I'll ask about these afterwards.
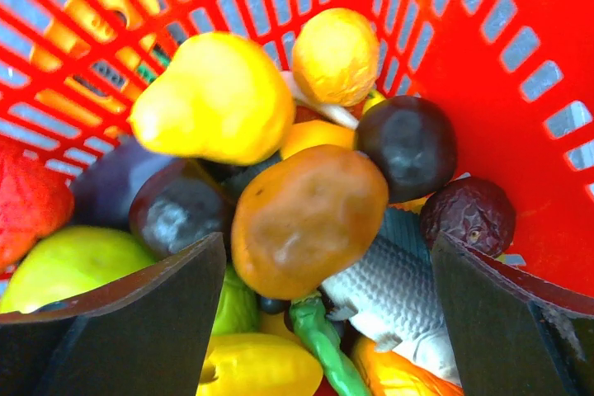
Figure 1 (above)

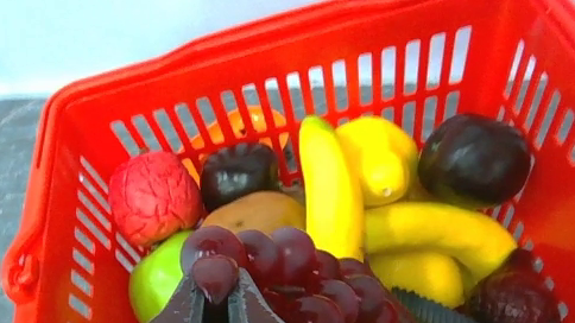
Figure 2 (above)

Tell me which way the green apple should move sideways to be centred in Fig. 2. Right.
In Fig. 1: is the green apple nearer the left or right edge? Left.
